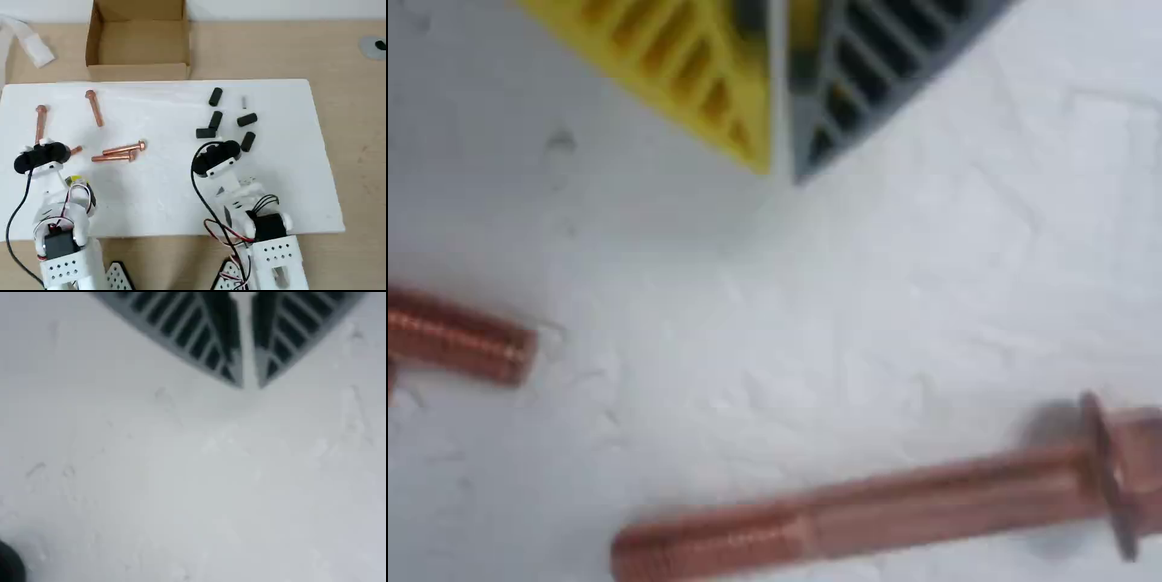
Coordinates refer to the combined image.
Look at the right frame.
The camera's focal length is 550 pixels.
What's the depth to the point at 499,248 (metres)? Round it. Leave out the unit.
0.14

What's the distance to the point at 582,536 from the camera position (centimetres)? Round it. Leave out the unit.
13

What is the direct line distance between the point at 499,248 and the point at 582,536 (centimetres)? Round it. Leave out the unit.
7

